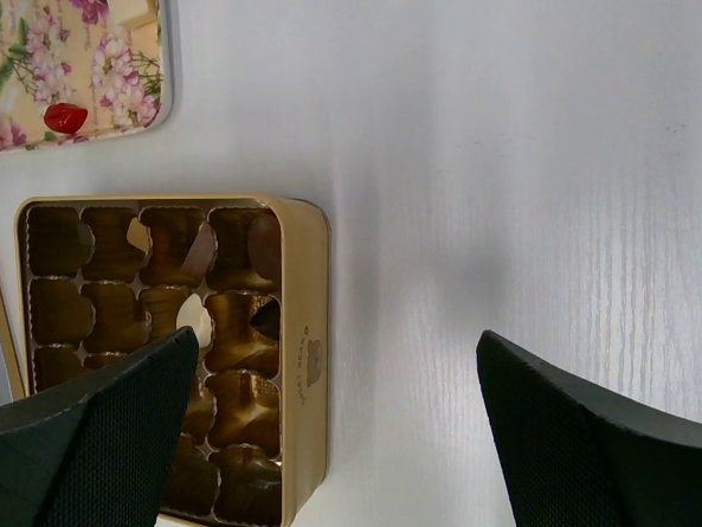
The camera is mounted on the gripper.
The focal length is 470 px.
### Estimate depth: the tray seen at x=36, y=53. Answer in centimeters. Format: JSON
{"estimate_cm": 32.2}

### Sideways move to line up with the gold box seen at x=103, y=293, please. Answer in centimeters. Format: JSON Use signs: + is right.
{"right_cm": -14.1}

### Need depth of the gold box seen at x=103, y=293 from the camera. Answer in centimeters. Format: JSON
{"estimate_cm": 27.4}

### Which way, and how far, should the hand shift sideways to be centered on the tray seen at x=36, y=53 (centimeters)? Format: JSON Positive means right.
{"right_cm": -21.5}

